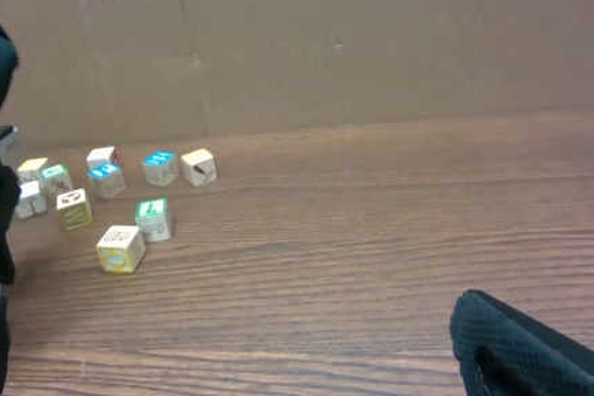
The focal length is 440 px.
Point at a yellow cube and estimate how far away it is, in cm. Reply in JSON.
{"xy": [122, 243], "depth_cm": 39.2}
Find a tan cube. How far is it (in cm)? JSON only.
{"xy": [200, 171], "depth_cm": 52.0}
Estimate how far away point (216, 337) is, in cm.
32.0
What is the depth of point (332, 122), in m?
0.624
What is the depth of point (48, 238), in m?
0.471
